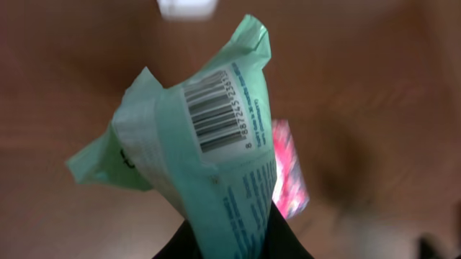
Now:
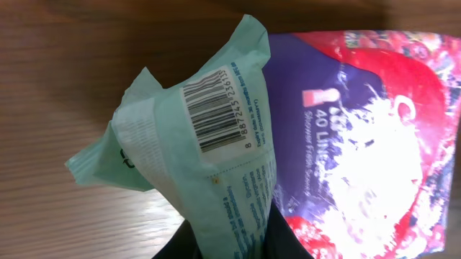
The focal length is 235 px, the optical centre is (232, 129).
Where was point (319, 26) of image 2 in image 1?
hidden
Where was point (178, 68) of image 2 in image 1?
hidden
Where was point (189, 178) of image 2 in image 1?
moved
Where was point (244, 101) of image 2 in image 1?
moved
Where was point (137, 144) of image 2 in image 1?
moved
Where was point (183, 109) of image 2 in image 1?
moved
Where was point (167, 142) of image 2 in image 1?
moved
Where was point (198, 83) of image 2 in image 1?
moved
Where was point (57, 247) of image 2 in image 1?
[149, 230]
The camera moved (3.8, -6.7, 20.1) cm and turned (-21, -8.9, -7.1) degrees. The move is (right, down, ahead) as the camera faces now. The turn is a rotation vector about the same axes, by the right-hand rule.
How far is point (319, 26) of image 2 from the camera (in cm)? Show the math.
Match in image 1: hidden, so can't triangulate
Estimated depth: about 14.9 cm
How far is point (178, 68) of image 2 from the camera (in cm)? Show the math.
Match in image 1: hidden, so can't triangulate
Estimated depth: about 13.2 cm
